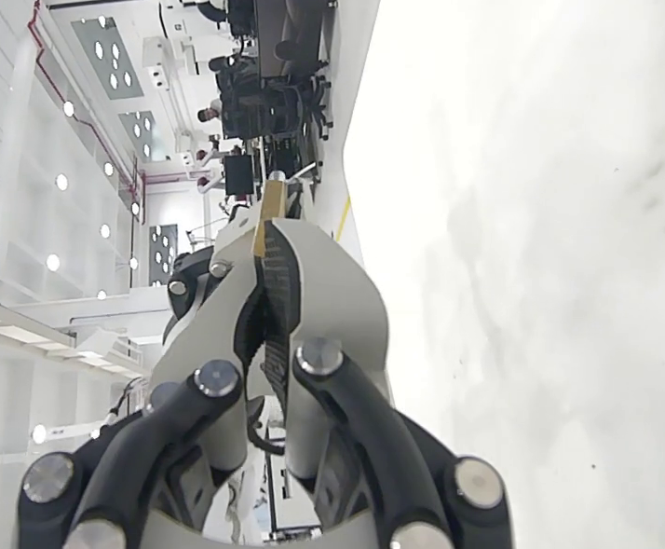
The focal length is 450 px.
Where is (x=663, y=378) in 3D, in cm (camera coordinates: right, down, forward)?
(12.7, 4.0, 19.3)

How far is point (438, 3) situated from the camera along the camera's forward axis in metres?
0.325

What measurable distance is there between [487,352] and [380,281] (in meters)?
0.254

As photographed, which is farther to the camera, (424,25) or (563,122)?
(424,25)

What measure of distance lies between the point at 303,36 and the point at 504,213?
4.110 meters

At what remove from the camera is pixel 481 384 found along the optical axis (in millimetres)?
357

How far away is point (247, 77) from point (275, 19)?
807 millimetres

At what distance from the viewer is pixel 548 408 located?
0.278m

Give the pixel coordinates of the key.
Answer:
(263, 217)

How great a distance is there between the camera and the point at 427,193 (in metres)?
0.402

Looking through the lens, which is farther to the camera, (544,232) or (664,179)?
(544,232)

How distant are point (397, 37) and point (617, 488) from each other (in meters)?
0.370

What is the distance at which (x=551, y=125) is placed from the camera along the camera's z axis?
0.763 ft

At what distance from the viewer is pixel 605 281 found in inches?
8.48

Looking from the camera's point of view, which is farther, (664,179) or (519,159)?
(519,159)

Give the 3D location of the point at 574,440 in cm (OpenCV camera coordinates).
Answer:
(12.6, 8.6, 25.8)

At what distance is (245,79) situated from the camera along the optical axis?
442.7 centimetres

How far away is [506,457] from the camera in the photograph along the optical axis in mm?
334
